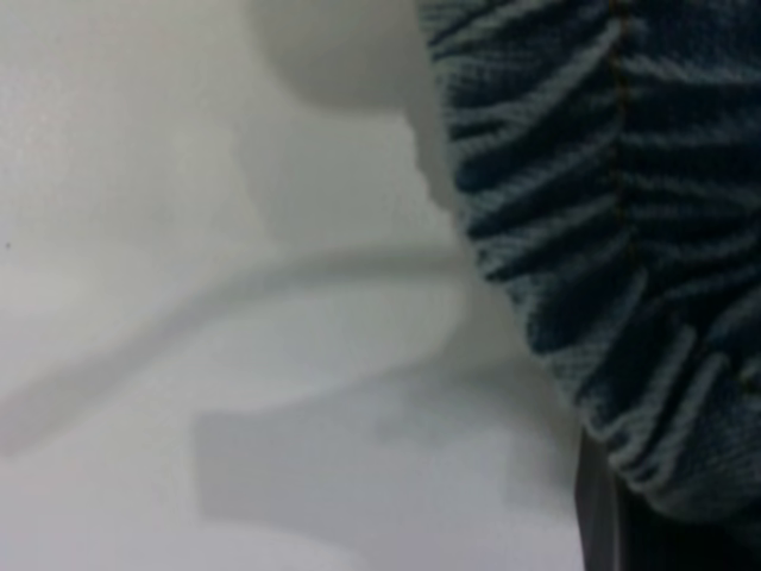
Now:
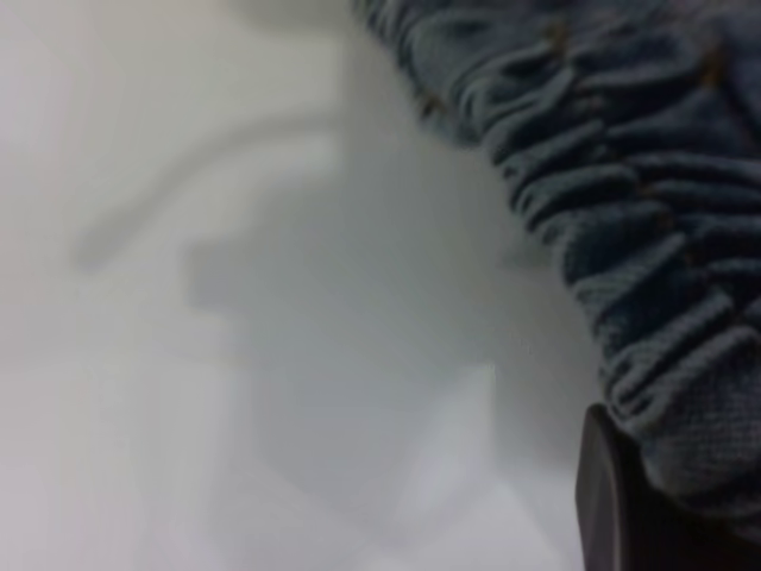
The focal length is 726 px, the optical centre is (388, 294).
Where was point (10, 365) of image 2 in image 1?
out of view
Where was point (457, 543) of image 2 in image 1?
out of view
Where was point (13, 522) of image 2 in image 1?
out of view
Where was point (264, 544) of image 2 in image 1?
out of view
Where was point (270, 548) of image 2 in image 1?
out of view
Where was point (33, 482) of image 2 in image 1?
out of view
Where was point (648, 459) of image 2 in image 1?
on the gripper
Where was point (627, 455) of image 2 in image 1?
on the gripper
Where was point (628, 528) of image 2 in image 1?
on the gripper
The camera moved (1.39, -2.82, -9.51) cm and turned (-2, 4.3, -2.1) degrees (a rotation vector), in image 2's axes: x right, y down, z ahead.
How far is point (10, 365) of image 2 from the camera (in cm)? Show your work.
Match in image 1: out of view, so can't triangulate
Estimated depth ≈ 19.1 cm
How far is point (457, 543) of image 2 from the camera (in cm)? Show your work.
Match in image 1: out of view, so can't triangulate
Estimated depth ≈ 21.3 cm
